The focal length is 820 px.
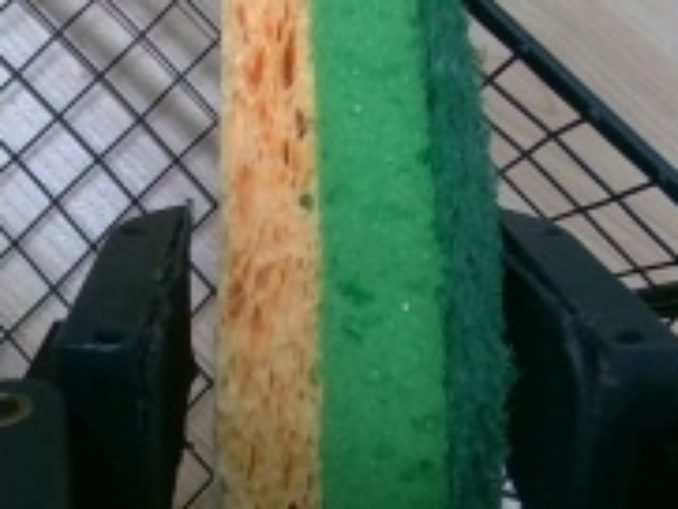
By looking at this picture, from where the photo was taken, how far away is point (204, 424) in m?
0.168

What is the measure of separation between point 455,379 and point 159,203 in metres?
0.116

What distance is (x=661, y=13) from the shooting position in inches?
8.00

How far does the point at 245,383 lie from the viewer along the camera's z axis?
7.0cm

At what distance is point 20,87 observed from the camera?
0.172 metres

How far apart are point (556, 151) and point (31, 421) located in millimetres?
152

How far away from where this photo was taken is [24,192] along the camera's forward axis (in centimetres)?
16.8

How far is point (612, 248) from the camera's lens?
189mm

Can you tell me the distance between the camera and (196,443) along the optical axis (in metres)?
0.167

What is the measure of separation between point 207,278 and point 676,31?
0.128 m

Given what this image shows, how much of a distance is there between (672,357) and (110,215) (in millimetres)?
127

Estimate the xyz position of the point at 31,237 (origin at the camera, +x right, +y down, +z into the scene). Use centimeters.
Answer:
(-6.5, -0.4, 16.7)

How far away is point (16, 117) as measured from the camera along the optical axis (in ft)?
0.560

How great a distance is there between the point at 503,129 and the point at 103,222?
93 millimetres

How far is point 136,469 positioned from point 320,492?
17 mm

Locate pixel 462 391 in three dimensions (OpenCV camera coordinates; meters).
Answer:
(0.010, 0.012, 0.071)

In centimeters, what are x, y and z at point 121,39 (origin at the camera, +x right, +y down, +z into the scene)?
(-4.9, -4.8, 17.8)

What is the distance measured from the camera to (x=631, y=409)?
72 millimetres
